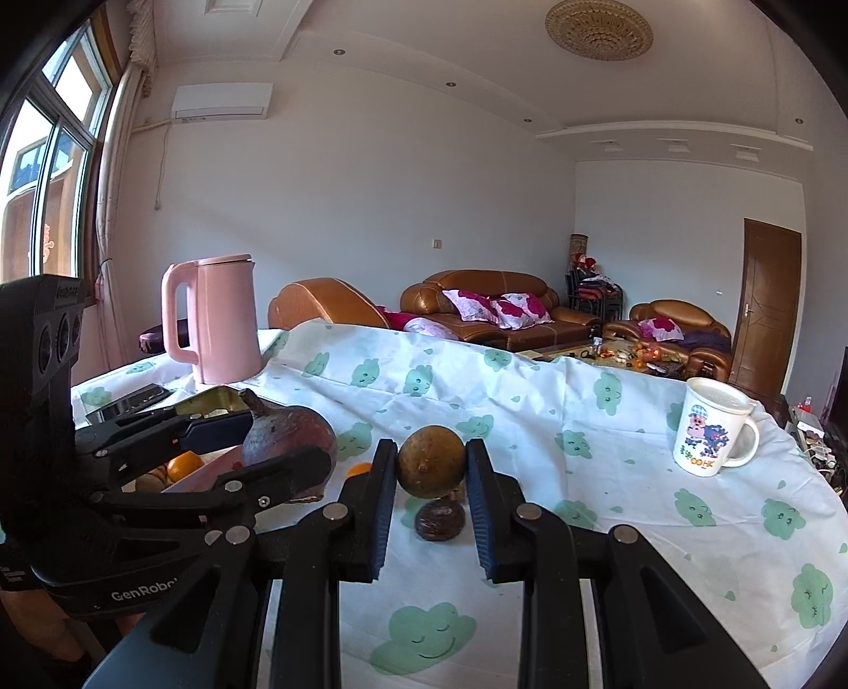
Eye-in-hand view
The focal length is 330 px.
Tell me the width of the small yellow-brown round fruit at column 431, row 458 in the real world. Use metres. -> 0.024
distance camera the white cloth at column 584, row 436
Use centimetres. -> 36.8
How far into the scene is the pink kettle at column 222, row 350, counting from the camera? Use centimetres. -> 46.8
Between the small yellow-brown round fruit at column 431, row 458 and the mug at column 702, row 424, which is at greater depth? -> mug
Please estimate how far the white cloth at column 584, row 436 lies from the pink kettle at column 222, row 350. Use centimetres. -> 56.1
